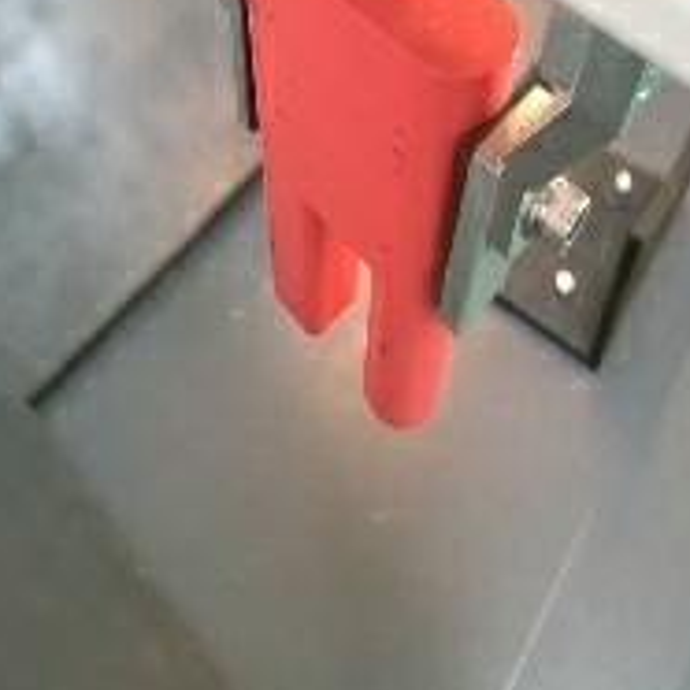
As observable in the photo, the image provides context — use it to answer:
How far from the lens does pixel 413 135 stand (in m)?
0.12

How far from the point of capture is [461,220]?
0.403 ft

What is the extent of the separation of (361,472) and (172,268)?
0.518 feet

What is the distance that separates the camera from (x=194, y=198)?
357mm

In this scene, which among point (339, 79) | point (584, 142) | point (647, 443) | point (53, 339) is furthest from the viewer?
point (53, 339)

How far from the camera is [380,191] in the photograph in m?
0.13

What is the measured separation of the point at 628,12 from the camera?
0.220ft

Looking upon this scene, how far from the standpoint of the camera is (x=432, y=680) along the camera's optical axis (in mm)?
246

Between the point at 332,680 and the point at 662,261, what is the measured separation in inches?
9.92

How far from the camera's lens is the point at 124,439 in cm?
30.5

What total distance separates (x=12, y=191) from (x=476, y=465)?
0.27 metres

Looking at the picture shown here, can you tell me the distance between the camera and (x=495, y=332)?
323 mm

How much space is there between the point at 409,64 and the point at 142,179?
27.1cm

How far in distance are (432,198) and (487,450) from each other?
18.6 centimetres

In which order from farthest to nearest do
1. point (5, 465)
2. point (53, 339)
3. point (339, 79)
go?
1. point (53, 339)
2. point (5, 465)
3. point (339, 79)

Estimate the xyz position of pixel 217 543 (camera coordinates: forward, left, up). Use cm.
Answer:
(27.8, 6.1, -7.1)

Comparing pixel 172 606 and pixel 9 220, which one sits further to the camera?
pixel 9 220

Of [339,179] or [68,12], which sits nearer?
[339,179]

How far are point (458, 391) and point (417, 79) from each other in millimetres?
211

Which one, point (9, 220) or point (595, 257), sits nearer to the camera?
point (9, 220)

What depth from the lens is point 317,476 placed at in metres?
0.29

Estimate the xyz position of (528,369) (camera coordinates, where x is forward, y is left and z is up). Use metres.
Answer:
(0.311, -0.097, -0.009)

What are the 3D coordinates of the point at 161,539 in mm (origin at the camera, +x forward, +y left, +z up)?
(280, 88, -70)
